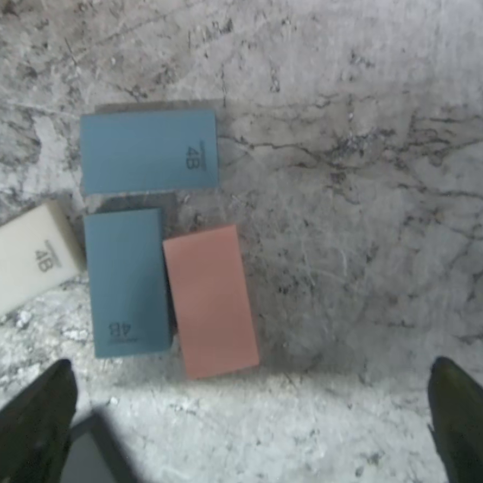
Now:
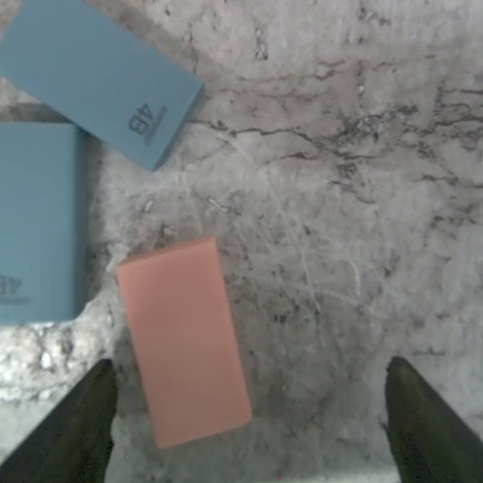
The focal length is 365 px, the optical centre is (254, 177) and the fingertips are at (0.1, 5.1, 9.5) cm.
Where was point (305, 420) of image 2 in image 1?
[301, 372]
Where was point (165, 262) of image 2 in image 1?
[197, 241]
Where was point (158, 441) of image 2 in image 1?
[188, 375]
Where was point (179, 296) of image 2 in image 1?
[208, 266]
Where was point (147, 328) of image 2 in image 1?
[184, 288]
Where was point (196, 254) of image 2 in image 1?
[221, 237]
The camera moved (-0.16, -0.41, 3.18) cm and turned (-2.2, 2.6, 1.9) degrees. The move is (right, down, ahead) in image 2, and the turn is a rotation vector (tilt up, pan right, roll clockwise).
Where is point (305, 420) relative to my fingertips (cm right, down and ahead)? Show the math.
In image 1: (301, 372)
Lens distortion: small
Corrected for the turn = (301, 372) rotated by (2.2, -2.6, -1.9) degrees = (290, 352)
Shift in y = 352 - 420 = -68 px
Pixels from centre = 352 - 177 = 175 px
Depth = (focal length × move down - pixels from centre × move ahead) / shift = (365 × (-0.41) - 175 × 3.18) / (-68) = (-149.65 - 556.5) / (-68) = -706.15 / (-68) = 10.4 cm
Right of the camera ≈ 1.5 cm
Down from the camera ≈ 6.5 cm
Offset = (right, down, depth) - fingertips = (1.5, 6.5, 10.4) - (0.1, 5.1, 9.5) = (1.4, 1.4, 0.9) cm
Would closing now pinch that exact spot? maybe
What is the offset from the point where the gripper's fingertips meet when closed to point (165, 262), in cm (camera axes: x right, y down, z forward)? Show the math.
In image 1: (197, 241)
Lens distortion: small
Corrected for the turn = (197, 241) rotated by (2.2, -2.6, -1.9) degrees = (182, 229)
Shift in y = 229 - 262 = -33 px
Pixels from centre = 229 - 177 = 52 px
Depth = (focal length × move down - pixels from centre × move ahead) / shift = (365 × (-0.41) - 52 × 3.18) / (-33) = (-149.65 - 165.36) / (-33) = -315.01 / (-33) = 9.5 cm
Right of the camera = (x - centre x) × depth / focal length = (165 - 254) × 9.5 / 365 = -2.3 cm
Down from the camera = (y - centre y) × depth / focal length = (262 - 177) × 9.5 / 365 = 2.2 cm
Offset = (right, down, depth) - fingertips = (-2.3, 2.2, 9.5) - (0.1, 5.1, 9.5) = (-2.4, -2.9, 0.0) cm
Would closing now pinch that exact spot? no
